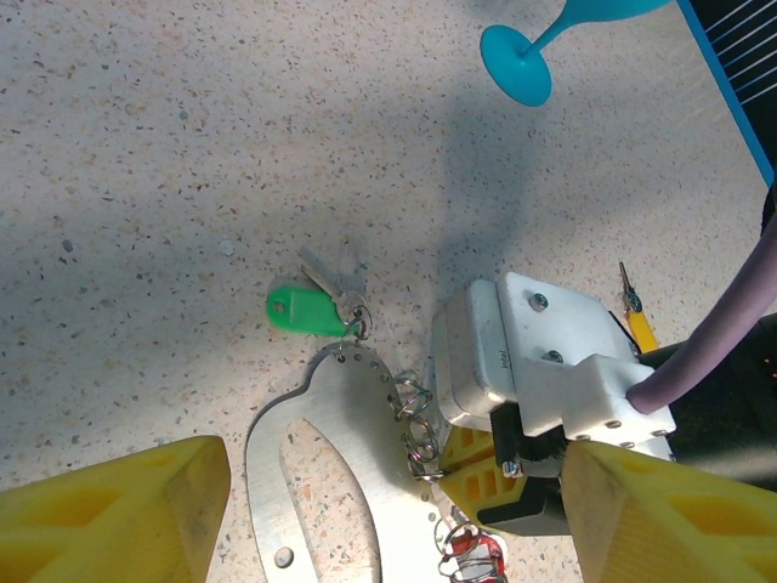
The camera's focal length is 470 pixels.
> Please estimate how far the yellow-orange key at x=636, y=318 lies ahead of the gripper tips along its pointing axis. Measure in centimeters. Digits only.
24.8
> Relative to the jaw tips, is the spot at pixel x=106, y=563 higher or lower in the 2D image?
lower
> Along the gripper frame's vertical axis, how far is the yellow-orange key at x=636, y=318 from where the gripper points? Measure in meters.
down: 0.110
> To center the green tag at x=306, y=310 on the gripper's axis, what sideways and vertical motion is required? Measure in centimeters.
left: 4.5 / down: 4.3
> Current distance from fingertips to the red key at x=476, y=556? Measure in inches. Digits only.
7.4
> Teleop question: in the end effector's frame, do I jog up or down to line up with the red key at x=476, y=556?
down
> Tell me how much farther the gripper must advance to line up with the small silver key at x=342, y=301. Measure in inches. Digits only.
5.9
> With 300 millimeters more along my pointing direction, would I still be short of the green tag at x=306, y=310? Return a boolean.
false
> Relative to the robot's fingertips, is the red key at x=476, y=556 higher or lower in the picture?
lower
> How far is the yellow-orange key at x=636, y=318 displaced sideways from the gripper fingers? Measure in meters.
right: 0.185
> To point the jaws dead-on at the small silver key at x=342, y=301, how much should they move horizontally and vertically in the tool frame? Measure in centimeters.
left: 2.8 / down: 4.5
